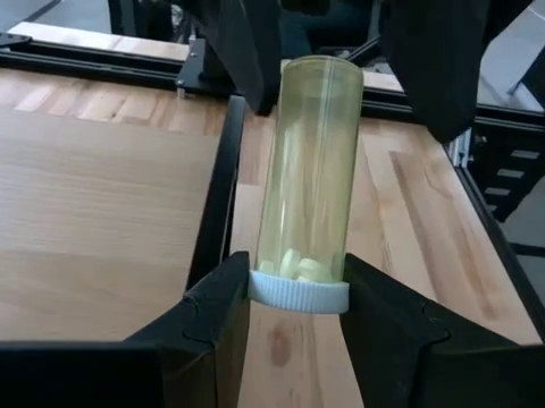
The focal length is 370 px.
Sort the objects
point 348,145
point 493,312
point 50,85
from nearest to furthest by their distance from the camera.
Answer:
point 348,145 < point 493,312 < point 50,85

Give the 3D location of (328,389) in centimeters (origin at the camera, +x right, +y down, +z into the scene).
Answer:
(4.5, 14.8, 29.1)

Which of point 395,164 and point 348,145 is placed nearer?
point 348,145

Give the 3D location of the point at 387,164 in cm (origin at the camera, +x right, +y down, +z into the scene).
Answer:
(16.2, -5.5, 52.2)

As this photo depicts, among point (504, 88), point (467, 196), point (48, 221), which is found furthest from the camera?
point (504, 88)

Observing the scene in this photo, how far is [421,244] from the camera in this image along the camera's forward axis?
0.42 m

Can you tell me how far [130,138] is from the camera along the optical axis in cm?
24.9

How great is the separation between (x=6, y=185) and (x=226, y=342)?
0.20 meters

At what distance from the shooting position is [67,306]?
0.16 m

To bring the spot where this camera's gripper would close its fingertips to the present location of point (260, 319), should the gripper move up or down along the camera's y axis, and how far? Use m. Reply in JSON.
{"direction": "down", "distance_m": 0.083}

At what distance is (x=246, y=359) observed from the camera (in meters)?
0.30

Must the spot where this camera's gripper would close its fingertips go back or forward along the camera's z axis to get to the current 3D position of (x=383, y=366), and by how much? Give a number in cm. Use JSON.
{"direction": "back", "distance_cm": 3.6}

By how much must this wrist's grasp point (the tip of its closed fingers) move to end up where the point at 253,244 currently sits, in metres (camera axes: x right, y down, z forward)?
(-0.028, 0.023, 0.278)

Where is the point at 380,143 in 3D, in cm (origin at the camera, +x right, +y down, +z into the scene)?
(16.4, -9.2, 56.2)

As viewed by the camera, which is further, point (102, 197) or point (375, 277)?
point (102, 197)

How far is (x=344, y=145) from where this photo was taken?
98 mm

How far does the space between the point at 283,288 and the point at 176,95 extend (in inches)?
21.62

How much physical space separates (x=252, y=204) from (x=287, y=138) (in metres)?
0.33

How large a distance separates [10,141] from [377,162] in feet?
1.42

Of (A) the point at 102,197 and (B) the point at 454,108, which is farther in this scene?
(A) the point at 102,197

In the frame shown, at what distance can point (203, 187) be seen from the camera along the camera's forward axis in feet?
0.74

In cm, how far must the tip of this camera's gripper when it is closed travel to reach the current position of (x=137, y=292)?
9.4

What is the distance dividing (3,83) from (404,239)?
0.60m

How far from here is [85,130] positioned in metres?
0.25

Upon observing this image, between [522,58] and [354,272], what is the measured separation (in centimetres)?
453.8

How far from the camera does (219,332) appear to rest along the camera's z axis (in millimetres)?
61

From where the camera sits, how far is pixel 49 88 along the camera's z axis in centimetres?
54.3
